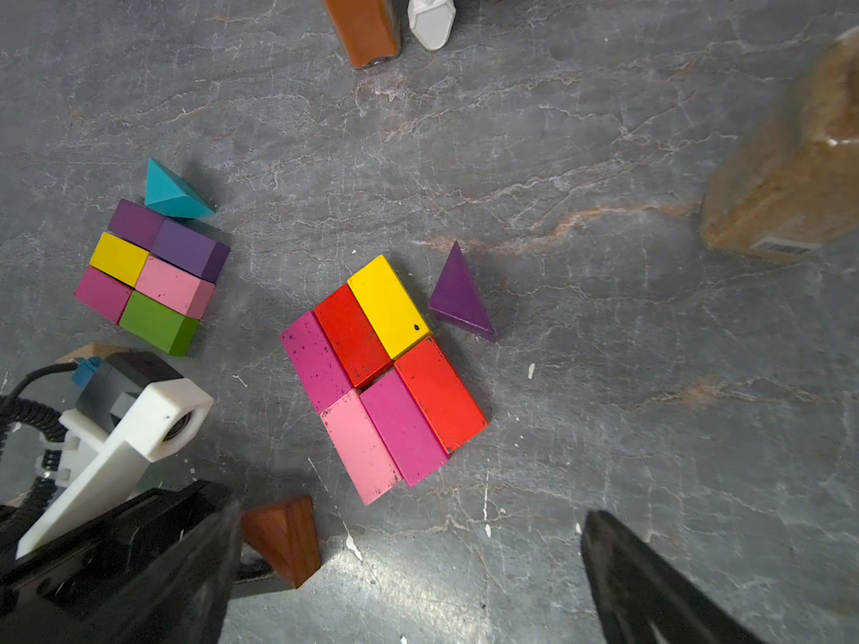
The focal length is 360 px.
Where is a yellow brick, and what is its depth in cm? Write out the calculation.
Position in the image: (391, 312)
Edge pixels: (363, 268), (411, 346)
Size in the image = √((411 - 363)² + (346 - 268)²) = 92 px
Actual size ≈ 6.0 cm
Depth = focal length × actual size / size in the image = 360 × 6.0 / 92 = 23.5 cm
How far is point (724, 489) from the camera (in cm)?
18.5
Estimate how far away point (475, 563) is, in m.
0.209
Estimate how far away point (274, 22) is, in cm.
32.8
